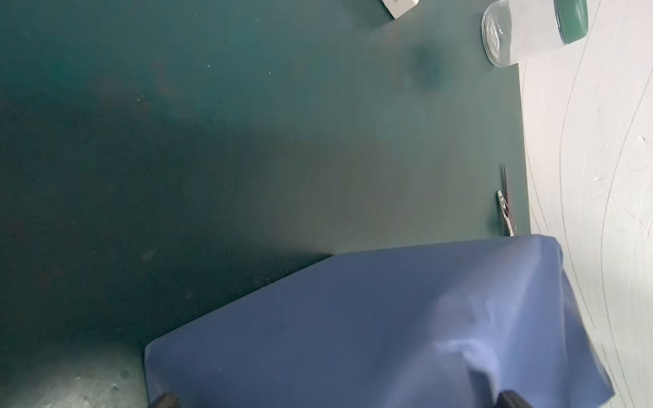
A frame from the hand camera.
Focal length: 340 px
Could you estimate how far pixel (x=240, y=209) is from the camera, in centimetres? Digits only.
18.6
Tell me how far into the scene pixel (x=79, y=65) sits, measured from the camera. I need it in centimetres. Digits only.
14.2
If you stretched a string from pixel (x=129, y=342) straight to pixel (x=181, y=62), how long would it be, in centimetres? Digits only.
12.4
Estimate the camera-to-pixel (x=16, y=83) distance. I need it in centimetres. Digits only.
12.8
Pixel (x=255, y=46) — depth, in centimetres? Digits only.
20.5
